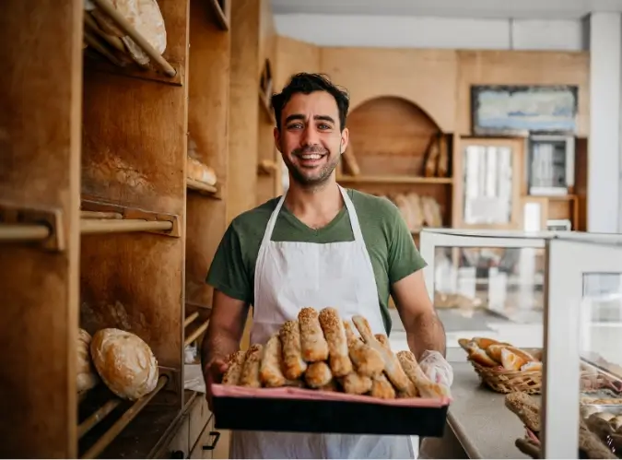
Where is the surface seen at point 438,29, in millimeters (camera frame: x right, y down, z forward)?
(982, -1552, 4348)

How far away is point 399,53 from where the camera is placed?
398 cm

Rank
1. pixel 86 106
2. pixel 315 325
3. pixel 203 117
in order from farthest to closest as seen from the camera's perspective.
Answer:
pixel 203 117
pixel 86 106
pixel 315 325

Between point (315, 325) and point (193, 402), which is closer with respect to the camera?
point (315, 325)

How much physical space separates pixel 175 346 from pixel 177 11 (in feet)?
3.14

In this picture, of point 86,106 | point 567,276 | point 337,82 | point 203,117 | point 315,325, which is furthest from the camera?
point 337,82

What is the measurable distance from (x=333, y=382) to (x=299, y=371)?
0.06 meters

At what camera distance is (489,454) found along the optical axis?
125 cm

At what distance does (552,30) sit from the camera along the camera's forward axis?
4371 millimetres

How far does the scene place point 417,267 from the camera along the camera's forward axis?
1.75 meters

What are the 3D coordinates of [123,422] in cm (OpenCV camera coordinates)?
(-40, 42, 121)

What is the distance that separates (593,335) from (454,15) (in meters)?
3.19

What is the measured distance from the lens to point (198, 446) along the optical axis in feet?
5.60

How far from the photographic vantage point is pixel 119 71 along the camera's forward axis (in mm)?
1576

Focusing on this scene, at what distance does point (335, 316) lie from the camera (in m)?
1.22

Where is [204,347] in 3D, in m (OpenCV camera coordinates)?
(-0.32, 0.35, 1.67)

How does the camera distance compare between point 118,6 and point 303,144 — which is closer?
point 118,6

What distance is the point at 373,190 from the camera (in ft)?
13.9

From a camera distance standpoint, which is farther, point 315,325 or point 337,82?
point 337,82

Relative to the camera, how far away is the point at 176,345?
5.25 ft

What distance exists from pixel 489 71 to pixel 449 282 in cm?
153

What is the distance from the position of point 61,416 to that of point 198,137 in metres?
1.49

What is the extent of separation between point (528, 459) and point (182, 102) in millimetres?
1254
